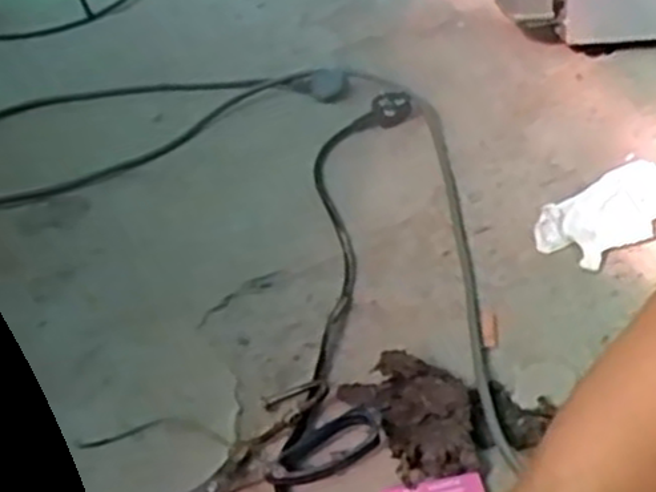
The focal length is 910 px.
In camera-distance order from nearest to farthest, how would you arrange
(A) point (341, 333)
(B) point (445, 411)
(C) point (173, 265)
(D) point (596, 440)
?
1. (D) point (596, 440)
2. (B) point (445, 411)
3. (A) point (341, 333)
4. (C) point (173, 265)

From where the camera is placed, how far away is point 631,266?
0.692 m

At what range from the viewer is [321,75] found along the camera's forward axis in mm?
901

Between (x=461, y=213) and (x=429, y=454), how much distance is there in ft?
0.852

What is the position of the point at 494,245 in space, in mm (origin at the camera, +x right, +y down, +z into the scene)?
(133, -1, 730)

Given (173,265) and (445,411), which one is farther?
(173,265)

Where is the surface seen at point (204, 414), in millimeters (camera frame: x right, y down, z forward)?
(-85, 115, 626)

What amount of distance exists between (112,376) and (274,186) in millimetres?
233

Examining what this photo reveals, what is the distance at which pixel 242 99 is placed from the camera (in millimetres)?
918

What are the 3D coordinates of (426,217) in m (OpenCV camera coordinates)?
(0.082, -0.024, 0.764)

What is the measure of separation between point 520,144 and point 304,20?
342 millimetres

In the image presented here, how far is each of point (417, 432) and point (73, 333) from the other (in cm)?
29.0

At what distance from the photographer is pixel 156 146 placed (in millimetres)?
881

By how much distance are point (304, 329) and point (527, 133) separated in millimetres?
308

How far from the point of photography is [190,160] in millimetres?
855

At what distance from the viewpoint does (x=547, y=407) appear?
593mm

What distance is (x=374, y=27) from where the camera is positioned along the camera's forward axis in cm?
103.2

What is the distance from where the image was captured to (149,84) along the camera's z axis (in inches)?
38.29

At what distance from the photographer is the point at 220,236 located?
0.768 metres

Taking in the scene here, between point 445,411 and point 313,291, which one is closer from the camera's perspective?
point 445,411

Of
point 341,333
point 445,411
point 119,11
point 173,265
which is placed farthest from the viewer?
point 119,11

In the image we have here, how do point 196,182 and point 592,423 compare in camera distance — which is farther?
point 196,182

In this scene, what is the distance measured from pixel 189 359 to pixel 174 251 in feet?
0.412
